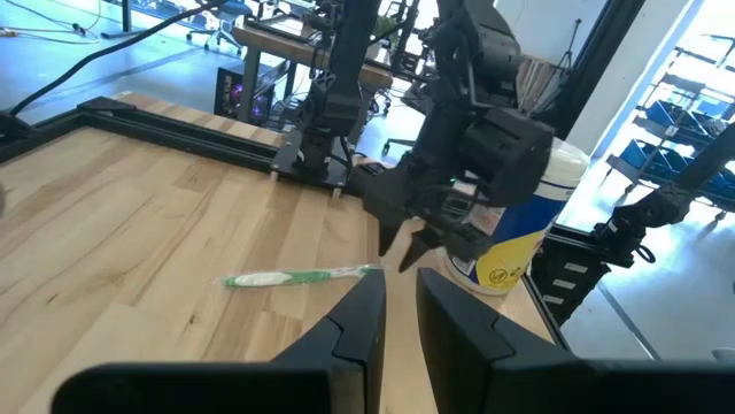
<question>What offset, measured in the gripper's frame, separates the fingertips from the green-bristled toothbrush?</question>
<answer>left 5.4 inches; down 6.2 inches; forward 10.3 inches</answer>
